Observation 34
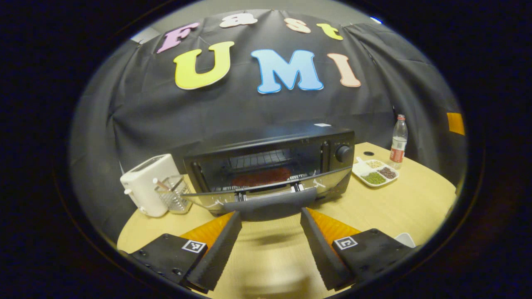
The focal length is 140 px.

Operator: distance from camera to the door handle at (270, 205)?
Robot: Somewhere near 14.8 cm.
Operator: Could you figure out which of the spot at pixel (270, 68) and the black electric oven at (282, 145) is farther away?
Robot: The spot at pixel (270, 68).
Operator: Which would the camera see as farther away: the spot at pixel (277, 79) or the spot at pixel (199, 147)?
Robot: The spot at pixel (277, 79) is deeper.
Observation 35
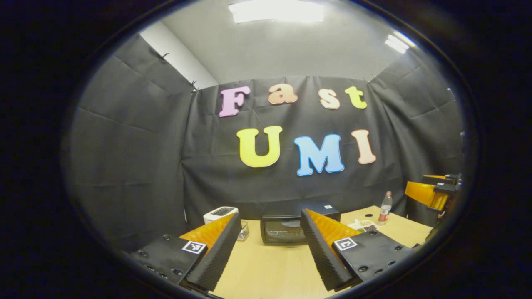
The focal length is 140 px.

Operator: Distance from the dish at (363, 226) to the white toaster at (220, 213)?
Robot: Looks like 83.0 cm.
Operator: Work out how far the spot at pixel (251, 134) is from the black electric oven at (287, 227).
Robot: My estimate is 79.5 cm.
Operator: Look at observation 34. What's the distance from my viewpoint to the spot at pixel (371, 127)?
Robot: About 68.5 cm from the camera.
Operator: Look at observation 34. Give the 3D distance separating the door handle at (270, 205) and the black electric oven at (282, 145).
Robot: My estimate is 12.1 cm.
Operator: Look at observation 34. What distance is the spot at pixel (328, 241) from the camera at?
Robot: About 6.8 cm.
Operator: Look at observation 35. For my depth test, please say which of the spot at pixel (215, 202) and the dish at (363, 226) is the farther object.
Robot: My answer is the spot at pixel (215, 202).
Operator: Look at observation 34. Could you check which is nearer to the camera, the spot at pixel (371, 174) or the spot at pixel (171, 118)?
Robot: The spot at pixel (371, 174) is nearer the lens.
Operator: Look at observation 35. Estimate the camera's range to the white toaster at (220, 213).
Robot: It's roughly 63.2 cm from the lens.
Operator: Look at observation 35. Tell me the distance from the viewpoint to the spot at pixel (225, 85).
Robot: I'd say 122.2 cm.
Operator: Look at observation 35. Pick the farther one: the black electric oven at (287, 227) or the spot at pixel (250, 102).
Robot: The spot at pixel (250, 102), by depth.
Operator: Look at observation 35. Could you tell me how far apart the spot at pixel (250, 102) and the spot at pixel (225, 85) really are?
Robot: Best guess: 42.0 cm.
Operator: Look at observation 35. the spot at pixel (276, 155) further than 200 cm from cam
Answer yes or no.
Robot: no
